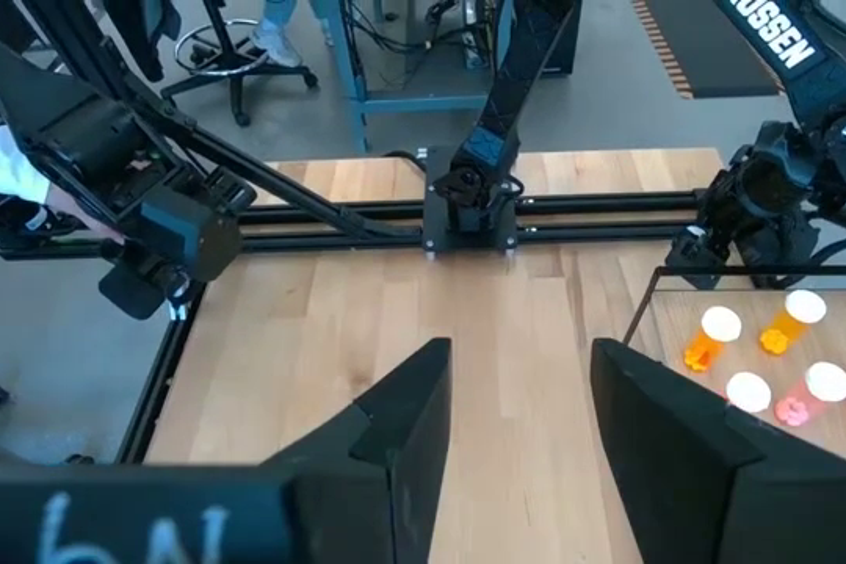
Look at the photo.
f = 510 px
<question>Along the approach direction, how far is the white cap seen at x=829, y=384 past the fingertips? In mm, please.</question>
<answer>That'd be 197 mm.</answer>
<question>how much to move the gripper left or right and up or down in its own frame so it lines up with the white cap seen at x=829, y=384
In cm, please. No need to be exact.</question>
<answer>Move 23 cm to the right and 13 cm down.</answer>
